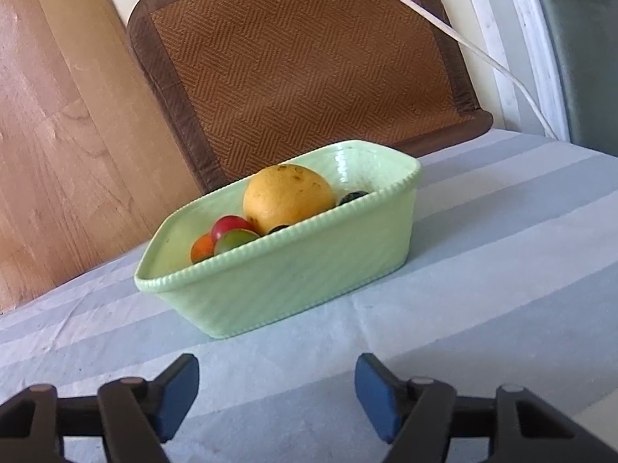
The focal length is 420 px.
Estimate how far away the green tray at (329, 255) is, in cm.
21.4
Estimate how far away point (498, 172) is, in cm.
29.6
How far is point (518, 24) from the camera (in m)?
0.389
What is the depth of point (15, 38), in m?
0.421
